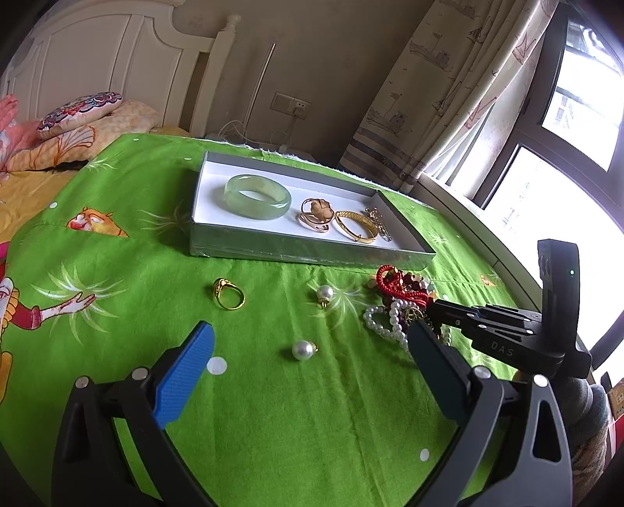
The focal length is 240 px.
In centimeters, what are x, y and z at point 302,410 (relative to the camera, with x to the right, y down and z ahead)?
(-0.5, 9.1, 12.2)

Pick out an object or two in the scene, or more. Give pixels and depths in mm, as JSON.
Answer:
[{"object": "loose pearl", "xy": [302, 350], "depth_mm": 145}]

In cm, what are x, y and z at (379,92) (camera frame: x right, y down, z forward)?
(28.4, -67.8, 79.2)

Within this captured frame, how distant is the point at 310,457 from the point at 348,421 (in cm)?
3.5

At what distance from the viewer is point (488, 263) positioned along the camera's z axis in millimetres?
486

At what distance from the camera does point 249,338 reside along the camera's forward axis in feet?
0.482

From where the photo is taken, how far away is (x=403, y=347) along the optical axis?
185 millimetres

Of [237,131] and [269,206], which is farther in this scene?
[237,131]

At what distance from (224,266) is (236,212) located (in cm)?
7.9

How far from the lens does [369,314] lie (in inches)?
7.93

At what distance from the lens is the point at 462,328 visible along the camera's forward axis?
16.7 centimetres

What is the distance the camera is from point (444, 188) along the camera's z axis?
2.212 ft

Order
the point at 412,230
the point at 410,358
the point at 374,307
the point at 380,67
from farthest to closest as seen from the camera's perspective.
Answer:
1. the point at 380,67
2. the point at 412,230
3. the point at 374,307
4. the point at 410,358

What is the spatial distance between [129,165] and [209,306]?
0.825 ft

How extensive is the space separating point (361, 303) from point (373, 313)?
0.014m

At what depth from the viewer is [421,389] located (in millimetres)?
159

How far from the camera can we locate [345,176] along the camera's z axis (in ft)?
1.613

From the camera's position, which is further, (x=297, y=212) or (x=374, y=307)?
(x=297, y=212)
